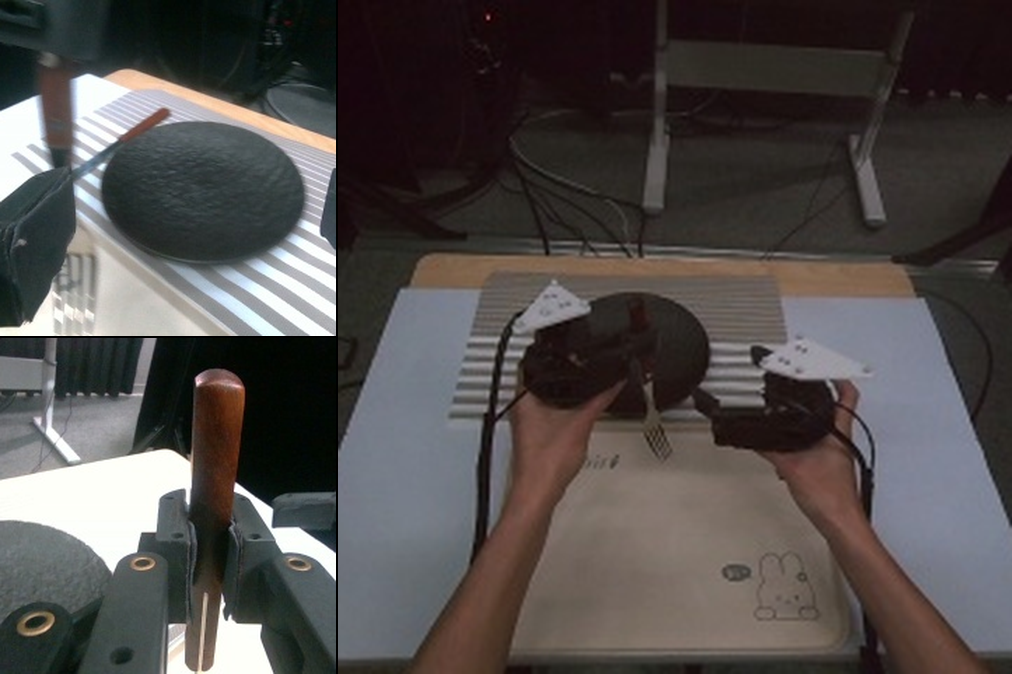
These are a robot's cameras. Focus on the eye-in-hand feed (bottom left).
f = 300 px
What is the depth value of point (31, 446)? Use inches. 64.9 inches
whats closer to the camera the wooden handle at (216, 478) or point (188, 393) The wooden handle at (216, 478)
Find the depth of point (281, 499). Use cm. 19.8 centimeters
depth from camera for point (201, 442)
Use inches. 3.1 inches
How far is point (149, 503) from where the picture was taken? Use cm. 45.7 centimeters
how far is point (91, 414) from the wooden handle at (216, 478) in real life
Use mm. 2277 millimeters
